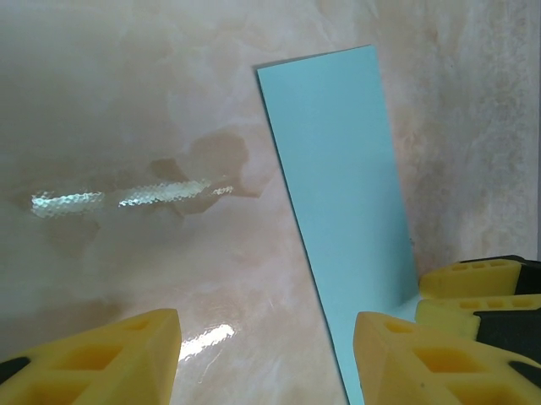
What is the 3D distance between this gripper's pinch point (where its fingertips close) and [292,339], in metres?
0.065

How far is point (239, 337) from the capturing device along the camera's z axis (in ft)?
0.429

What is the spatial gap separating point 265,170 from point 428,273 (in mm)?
160

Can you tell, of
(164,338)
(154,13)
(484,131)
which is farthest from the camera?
(484,131)

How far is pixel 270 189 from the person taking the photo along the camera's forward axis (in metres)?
0.139

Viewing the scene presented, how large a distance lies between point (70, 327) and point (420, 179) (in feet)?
0.728

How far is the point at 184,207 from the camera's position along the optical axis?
0.113 m

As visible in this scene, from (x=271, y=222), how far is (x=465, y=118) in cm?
24.2

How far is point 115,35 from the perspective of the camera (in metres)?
0.096

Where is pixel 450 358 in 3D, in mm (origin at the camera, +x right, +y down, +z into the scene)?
(40, 33, 71)

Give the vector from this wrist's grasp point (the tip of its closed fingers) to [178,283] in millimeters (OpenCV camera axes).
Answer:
(-30, -8, 19)

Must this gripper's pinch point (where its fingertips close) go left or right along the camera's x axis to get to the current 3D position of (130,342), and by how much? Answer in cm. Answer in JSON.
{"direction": "left", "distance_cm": 3.0}

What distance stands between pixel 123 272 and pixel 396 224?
0.555 ft

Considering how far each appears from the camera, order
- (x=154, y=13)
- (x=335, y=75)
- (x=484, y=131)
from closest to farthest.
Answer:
1. (x=154, y=13)
2. (x=335, y=75)
3. (x=484, y=131)

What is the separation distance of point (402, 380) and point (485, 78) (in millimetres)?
357

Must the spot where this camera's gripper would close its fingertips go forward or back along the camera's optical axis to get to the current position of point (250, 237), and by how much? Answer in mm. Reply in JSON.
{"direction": "forward", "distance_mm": 39}

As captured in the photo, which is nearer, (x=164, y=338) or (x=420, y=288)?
(x=164, y=338)

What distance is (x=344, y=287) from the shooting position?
0.176m

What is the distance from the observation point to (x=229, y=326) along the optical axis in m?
0.127

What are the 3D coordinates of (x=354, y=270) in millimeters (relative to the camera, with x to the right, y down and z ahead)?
(49, 36, 182)

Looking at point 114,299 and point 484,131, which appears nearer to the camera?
point 114,299

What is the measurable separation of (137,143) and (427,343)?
0.094 m

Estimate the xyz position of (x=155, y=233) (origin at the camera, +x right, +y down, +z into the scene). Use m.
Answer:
(-0.035, 0.009, 0.106)

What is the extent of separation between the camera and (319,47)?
0.156 meters

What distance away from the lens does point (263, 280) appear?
0.138 m

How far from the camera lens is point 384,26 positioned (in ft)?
0.636

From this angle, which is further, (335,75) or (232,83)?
(335,75)
